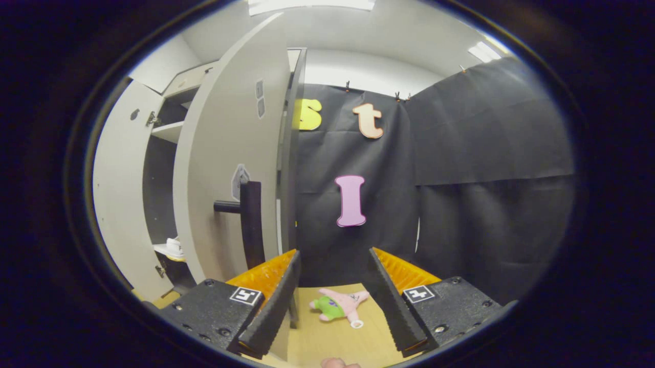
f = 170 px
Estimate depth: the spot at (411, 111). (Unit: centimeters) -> 89.2
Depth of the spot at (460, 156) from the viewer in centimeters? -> 60.0
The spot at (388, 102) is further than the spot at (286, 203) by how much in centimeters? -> 61.1
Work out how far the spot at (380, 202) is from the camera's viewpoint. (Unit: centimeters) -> 89.4
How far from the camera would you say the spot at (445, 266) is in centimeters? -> 64.9
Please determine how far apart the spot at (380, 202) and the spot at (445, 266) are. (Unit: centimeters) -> 60.6
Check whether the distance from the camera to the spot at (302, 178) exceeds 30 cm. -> Yes.
